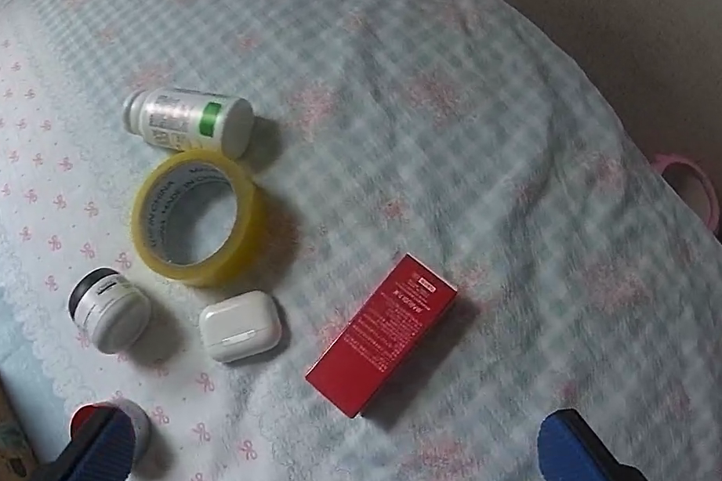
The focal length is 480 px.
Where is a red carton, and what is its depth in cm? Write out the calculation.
Position in the image: (411, 294)
Endpoints: (327, 398), (433, 272)
Size in the image = √((433 - 327)² + (398 - 272)²) = 165 px
True size ≈ 10.2 cm
Depth = focal length · true size / size in the image = 480 · 10.2 / 165 = 29.7 cm
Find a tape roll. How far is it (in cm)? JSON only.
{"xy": [185, 171], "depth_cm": 34.5}
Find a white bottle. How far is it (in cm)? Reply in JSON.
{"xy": [172, 117], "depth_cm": 33.6}
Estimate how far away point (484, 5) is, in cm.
36.4
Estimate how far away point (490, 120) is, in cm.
34.3
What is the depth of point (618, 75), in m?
0.45
